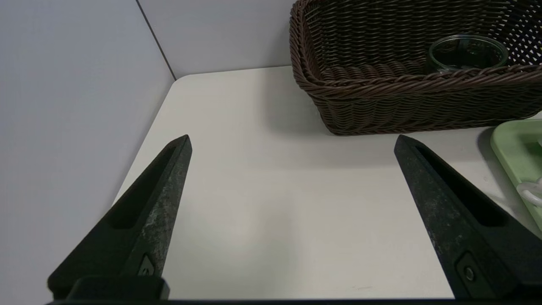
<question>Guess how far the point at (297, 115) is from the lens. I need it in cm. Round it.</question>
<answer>Somewhere near 37 centimeters.</answer>
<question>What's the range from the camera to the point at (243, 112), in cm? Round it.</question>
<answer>It's about 39 centimeters away.</answer>
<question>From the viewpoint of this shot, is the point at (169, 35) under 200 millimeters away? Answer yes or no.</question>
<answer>No</answer>
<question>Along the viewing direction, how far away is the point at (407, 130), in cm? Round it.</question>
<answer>About 32 centimeters from the camera.</answer>
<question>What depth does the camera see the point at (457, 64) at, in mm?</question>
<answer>340 millimeters.</answer>
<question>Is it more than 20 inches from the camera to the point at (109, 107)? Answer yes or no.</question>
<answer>No</answer>
